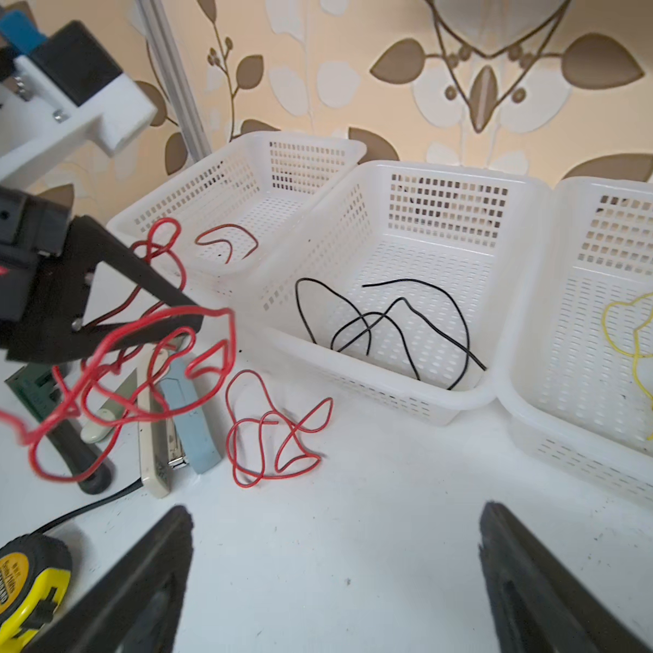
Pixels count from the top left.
Compute the distance between the fingertips and the yellow tape measure. (in inches) Digits only. Answer: 13.3
What is the separation between the fingertips and the black tool handle in inches? Digits only. Answer: 15.4
